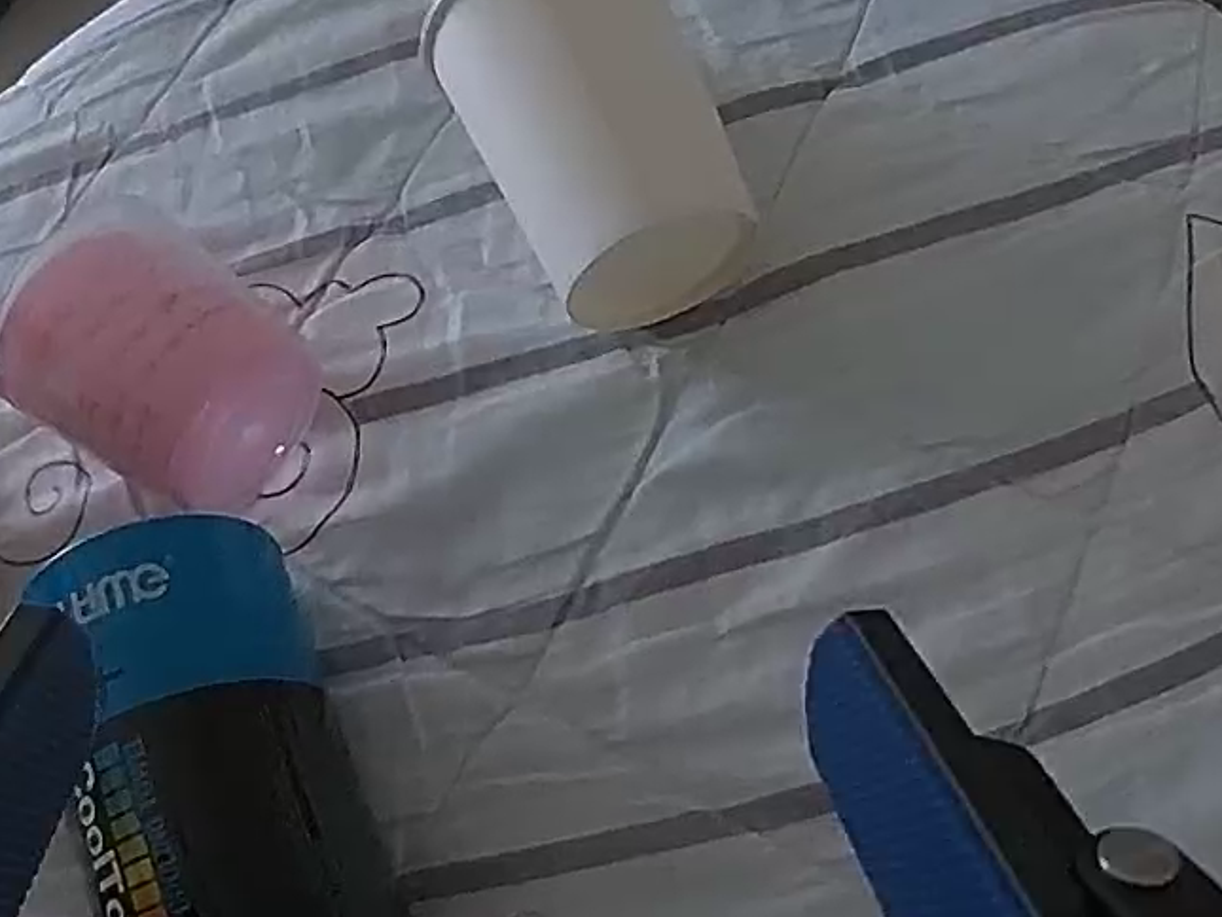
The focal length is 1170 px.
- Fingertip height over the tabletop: 13.4 centimeters
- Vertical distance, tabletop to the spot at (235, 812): 5.4 centimeters
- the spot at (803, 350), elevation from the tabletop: 0.0 centimeters
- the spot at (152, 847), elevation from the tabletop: 5.9 centimeters
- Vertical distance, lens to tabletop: 25.8 centimeters
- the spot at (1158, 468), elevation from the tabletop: 0.0 centimeters
